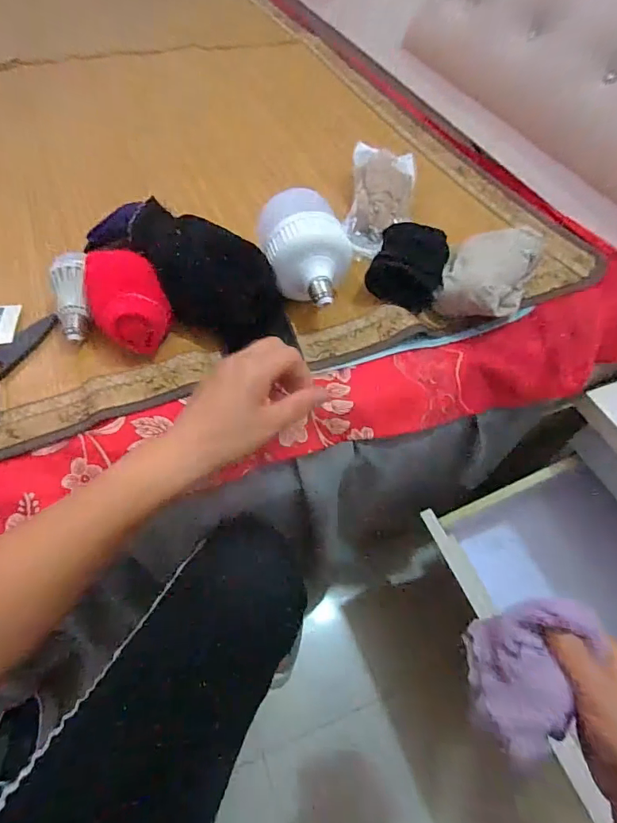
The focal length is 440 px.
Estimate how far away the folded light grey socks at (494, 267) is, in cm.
48.9
